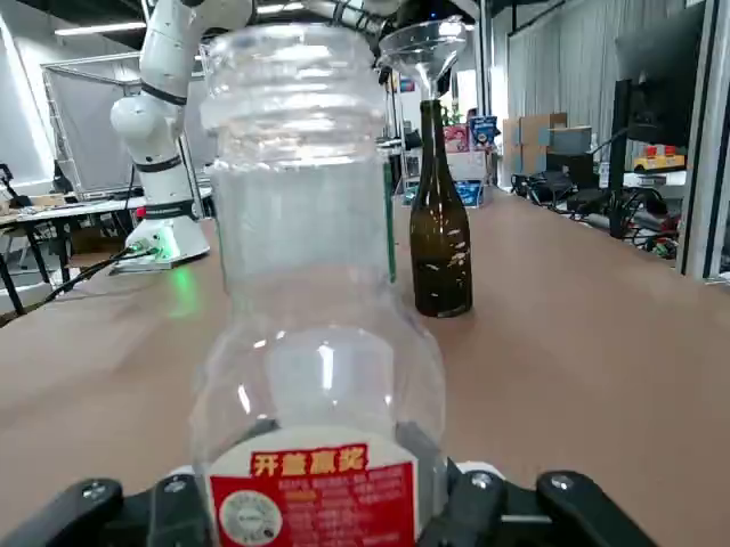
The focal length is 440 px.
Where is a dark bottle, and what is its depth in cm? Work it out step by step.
Pixel: (439, 221)
Opposite edges: (435, 100), (443, 316)
Size in the image = sqrt((443 - 435)^2 + (316 - 100)^2) = 216 px
Physical size: about 29.3 cm
Distance = focal length * physical size / size in the image = 440 * 29.3 / 216 = 59.7 cm
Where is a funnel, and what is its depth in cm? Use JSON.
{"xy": [422, 50], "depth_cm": 53.0}
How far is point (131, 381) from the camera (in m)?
0.56
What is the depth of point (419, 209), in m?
0.62
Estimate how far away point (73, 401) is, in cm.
52.2
